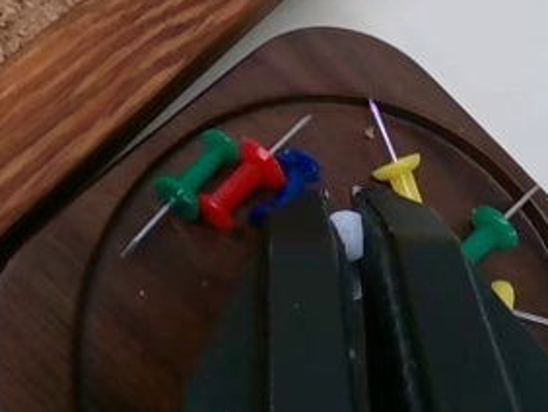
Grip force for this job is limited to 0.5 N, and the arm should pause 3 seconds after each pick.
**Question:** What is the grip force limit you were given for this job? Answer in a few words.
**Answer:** 0.5 N

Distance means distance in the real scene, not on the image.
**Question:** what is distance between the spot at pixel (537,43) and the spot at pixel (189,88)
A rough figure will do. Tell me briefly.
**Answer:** Around 81 millimetres.

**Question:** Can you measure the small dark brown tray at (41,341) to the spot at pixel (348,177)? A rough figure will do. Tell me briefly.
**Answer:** Approximately 52 millimetres.

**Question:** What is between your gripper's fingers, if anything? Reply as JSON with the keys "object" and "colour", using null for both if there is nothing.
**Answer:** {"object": "small object", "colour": "white"}

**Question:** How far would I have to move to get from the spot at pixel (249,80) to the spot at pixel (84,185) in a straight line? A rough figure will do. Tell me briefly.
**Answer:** Estimated: 31 millimetres.

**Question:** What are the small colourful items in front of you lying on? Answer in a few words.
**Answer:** A dark brown wooden tray

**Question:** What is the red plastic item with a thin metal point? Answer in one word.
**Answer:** Pushpin

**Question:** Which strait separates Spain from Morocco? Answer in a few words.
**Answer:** The Strait of Gibraltar

